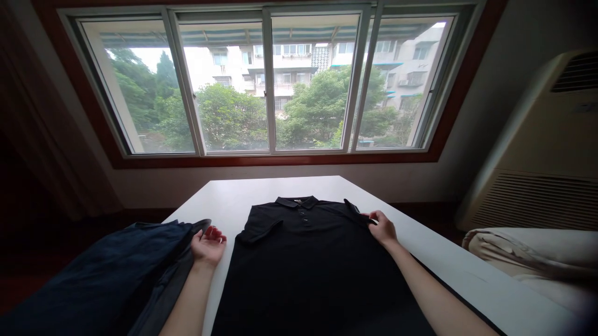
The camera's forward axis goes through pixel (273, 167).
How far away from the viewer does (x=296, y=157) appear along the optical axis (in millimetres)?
1524

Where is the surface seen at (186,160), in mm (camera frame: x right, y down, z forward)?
(-881, -94, 1484)

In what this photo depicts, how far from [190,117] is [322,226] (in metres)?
1.490

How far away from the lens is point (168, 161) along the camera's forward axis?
4.982 ft

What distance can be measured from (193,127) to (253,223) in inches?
51.28

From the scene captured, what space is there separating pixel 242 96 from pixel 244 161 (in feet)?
24.815

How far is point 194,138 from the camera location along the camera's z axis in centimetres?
136.7

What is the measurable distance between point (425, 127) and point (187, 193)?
2.727 m

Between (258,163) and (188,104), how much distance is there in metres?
0.935

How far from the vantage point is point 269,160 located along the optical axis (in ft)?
4.950

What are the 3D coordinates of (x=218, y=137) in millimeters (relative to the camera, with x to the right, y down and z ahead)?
(-2685, -1939, 7137)

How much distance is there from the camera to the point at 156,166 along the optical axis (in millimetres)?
1588

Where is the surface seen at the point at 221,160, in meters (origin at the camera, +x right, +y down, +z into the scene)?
(-0.529, -0.087, 1.499)

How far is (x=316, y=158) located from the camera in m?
1.552

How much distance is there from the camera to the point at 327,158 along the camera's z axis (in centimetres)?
155.1

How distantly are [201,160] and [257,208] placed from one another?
1154 mm

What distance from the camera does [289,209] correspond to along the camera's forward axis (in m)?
0.592

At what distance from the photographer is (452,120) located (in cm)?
136.9
